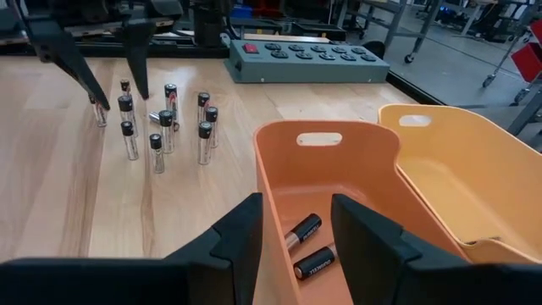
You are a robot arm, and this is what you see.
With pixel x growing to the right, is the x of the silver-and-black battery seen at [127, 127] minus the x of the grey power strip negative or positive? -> negative
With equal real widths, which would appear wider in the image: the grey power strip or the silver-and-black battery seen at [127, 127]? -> the silver-and-black battery
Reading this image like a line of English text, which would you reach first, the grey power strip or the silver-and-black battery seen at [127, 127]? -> the silver-and-black battery
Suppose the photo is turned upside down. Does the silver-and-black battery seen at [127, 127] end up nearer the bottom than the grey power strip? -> no
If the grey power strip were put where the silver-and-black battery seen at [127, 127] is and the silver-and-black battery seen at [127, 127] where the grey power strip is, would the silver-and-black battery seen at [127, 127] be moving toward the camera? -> no
